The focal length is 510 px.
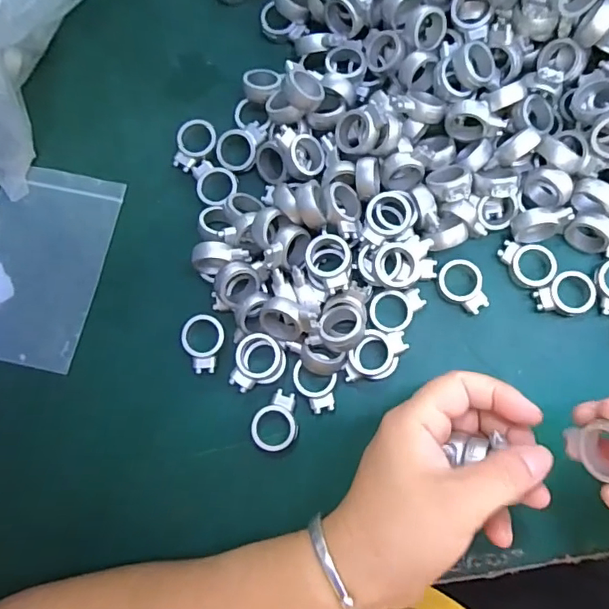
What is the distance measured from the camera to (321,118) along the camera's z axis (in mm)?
312

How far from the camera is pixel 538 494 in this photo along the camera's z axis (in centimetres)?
23.8

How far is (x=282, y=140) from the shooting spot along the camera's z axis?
0.292 metres

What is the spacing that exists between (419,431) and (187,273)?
16.4 centimetres

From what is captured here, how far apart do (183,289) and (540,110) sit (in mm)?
246

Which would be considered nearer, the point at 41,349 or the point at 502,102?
the point at 502,102

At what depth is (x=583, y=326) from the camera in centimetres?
30.0

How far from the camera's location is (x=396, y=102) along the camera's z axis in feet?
0.973

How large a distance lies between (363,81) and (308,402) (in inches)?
8.09

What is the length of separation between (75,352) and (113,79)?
0.184 meters

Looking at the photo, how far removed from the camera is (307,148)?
1.025 ft

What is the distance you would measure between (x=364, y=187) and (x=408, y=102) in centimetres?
5.7

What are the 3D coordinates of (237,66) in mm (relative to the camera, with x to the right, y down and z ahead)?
(-44, -162, 338)

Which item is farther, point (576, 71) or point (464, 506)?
point (576, 71)

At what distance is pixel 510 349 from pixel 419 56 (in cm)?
18.6

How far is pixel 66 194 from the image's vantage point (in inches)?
13.00

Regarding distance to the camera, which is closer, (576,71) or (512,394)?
(512,394)

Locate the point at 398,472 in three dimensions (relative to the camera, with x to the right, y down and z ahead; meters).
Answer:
(0.042, 0.074, 0.226)

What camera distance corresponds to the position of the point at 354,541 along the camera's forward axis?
0.221 meters

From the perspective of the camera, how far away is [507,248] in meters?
0.302

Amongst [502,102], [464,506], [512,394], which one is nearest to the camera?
[464,506]

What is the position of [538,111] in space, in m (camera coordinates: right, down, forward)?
(0.145, -0.120, 0.303)

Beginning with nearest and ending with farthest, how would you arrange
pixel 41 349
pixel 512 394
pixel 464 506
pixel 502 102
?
pixel 464 506 < pixel 512 394 < pixel 502 102 < pixel 41 349
